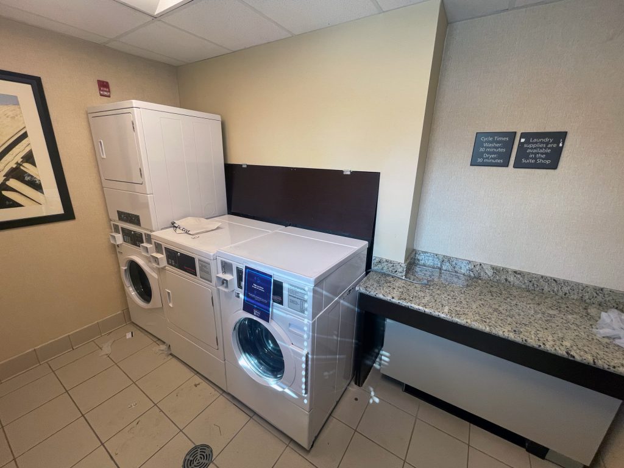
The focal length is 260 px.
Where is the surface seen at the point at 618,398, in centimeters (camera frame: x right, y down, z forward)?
(126, 68, 105)

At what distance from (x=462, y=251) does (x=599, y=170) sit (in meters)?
0.76

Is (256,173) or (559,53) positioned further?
(256,173)

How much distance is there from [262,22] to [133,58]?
130cm

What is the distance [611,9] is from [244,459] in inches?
112

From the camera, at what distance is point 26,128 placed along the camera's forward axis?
5.45 ft

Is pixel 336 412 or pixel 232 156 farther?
pixel 232 156

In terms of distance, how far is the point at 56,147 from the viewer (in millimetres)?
1795

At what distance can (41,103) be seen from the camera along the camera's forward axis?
1.70 metres

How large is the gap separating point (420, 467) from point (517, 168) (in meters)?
1.72

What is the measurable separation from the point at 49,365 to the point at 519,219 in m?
3.42

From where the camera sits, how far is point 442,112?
1.61 meters

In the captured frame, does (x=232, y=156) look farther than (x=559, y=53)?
Yes

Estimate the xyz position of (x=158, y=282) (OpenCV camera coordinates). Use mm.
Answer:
(-1124, 354, 1867)

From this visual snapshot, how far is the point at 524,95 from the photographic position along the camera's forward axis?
140 cm

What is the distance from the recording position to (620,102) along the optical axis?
123 cm

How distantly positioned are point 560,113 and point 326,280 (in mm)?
1503

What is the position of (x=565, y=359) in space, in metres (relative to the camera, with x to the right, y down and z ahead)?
(1.07, 0.53, 1.08)

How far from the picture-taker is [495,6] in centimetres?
131

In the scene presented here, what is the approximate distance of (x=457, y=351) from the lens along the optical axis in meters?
1.45

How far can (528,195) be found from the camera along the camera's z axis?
1.48 meters
